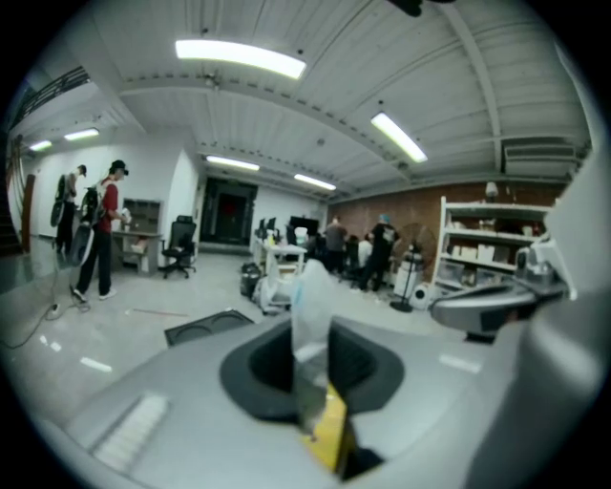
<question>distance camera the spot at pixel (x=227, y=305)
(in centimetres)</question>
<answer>155.5 centimetres, roughly.</answer>
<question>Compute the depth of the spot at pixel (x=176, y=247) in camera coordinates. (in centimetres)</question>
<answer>Estimated at 210.5 centimetres.</answer>
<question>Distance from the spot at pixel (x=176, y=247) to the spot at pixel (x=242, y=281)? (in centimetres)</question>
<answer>Straight line: 160.9 centimetres.</answer>
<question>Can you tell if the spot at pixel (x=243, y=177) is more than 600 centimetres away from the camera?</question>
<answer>No</answer>
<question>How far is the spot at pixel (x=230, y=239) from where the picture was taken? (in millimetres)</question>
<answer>It's about 4468 millimetres away.</answer>
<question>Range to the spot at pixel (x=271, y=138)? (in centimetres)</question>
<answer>I'd say 240.8 centimetres.</answer>
